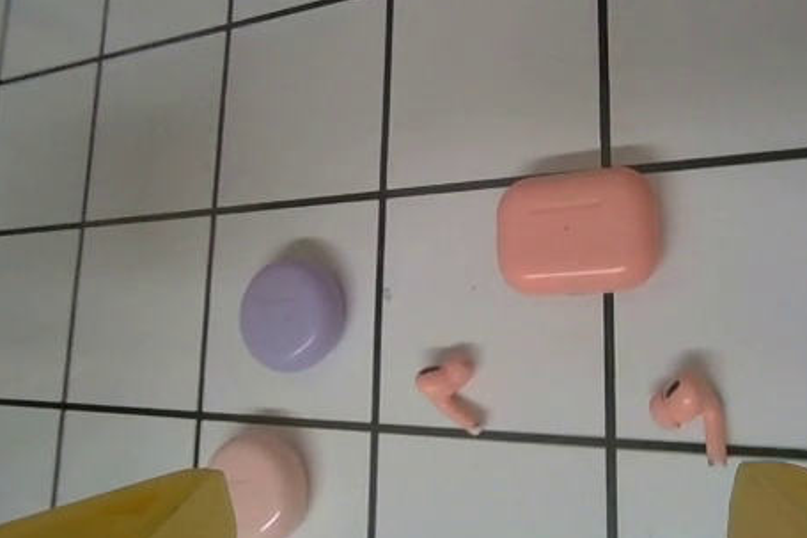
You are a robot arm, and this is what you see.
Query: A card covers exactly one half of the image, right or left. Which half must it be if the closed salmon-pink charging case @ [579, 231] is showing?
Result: left
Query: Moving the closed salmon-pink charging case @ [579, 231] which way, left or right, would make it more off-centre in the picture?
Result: right
